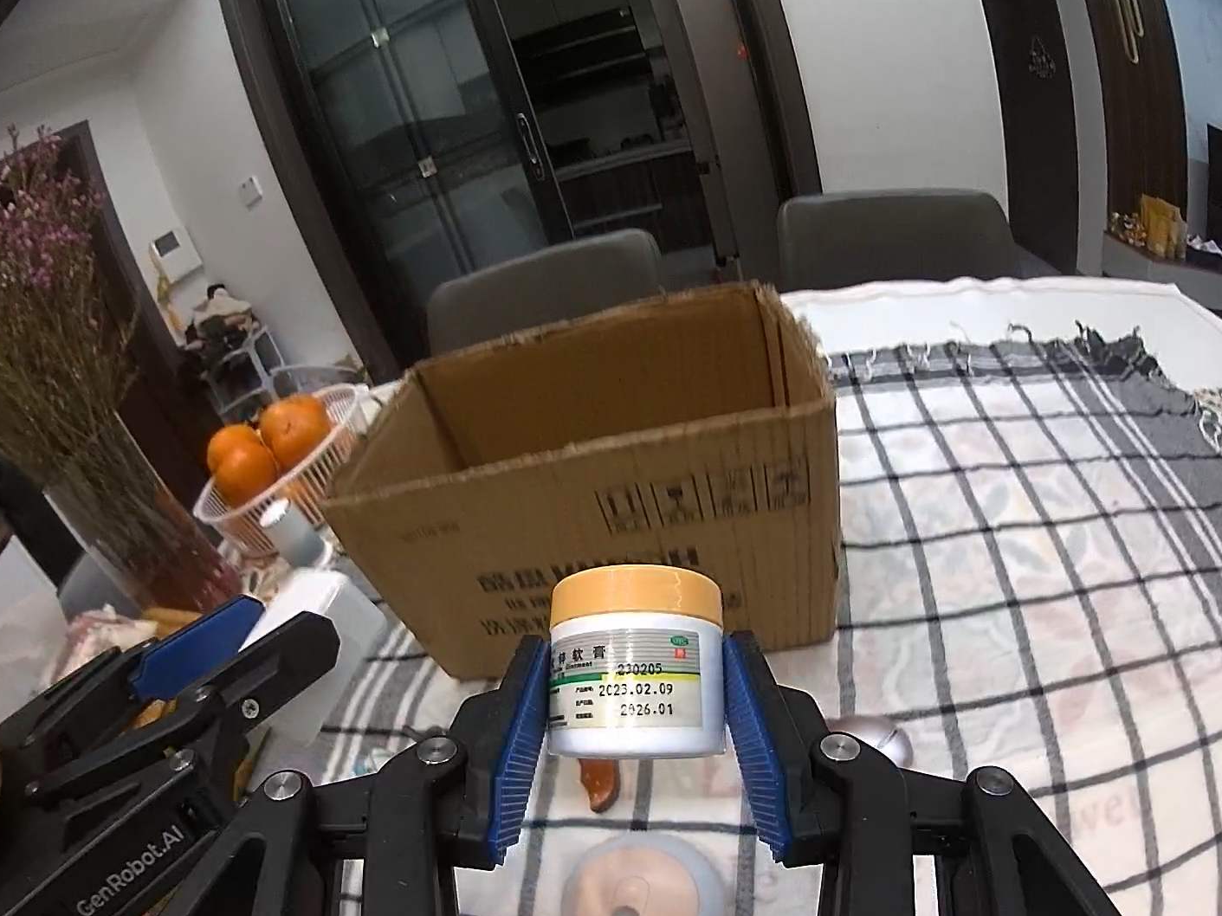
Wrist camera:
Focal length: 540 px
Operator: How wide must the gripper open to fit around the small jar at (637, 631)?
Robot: 35 mm
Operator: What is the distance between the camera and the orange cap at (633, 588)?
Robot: 106 mm
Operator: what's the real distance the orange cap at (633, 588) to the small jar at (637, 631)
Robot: 9 mm
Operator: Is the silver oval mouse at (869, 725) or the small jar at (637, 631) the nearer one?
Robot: the small jar
